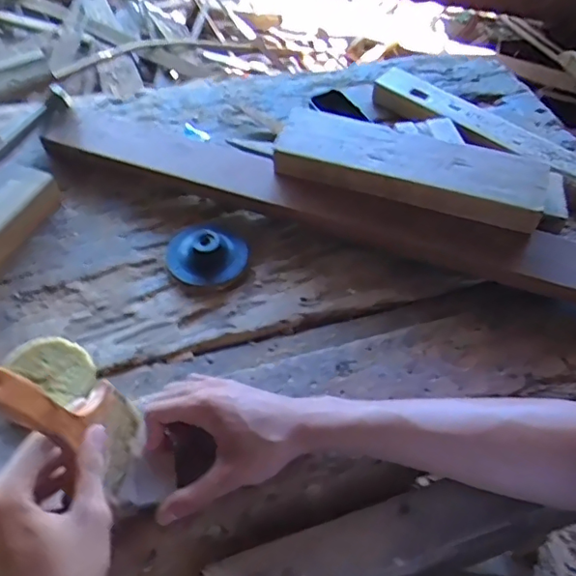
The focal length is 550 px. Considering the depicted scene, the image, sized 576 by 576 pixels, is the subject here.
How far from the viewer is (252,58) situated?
1970mm

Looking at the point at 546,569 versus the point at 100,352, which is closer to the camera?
the point at 100,352

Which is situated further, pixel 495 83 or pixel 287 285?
pixel 495 83

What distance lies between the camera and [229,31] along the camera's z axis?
2.04 m

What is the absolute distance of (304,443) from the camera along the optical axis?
1.407ft

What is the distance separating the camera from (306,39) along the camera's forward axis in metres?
2.41

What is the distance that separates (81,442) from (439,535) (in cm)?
28.7

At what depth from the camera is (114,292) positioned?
1.877 feet

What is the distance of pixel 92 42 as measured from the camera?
1518 mm

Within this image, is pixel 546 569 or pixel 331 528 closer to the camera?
pixel 331 528

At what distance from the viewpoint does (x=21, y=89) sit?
136.7cm

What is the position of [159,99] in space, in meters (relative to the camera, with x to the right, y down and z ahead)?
(-0.181, -0.267, 0.773)

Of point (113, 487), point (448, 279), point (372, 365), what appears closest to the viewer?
point (113, 487)

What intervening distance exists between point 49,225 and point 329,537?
447mm

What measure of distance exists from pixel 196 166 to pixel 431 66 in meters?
0.42

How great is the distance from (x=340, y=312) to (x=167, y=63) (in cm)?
128.5

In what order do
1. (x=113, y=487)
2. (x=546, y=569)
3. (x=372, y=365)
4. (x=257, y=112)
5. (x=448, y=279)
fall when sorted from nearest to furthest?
1. (x=113, y=487)
2. (x=372, y=365)
3. (x=448, y=279)
4. (x=257, y=112)
5. (x=546, y=569)

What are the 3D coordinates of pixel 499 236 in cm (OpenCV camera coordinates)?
(21.9, -5.4, 56.8)

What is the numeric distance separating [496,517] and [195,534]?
24.3cm

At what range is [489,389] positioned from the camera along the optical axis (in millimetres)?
512

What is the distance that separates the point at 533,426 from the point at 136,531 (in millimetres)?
314

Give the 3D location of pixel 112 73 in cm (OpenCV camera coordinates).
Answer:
(-48.0, -58.6, 149.6)

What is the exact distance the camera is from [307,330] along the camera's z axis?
21.99 inches
